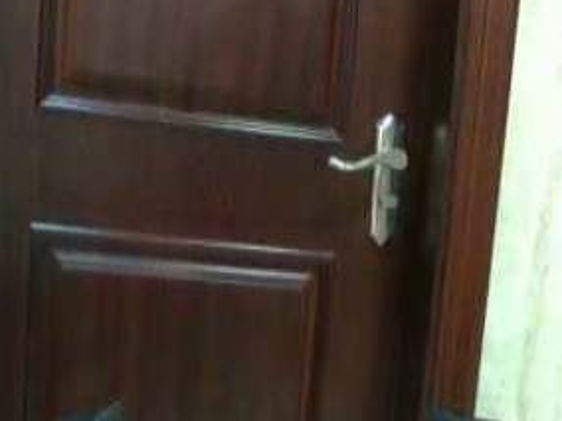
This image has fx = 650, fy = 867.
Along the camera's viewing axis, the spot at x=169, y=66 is 37.0in out.
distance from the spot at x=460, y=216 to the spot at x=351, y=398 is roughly 11.4in
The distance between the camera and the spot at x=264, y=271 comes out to 39.2in.
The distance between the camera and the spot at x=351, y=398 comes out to 41.2in.
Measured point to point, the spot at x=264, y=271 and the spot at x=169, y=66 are 10.7in apart.
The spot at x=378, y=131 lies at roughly 39.7in from the camera.
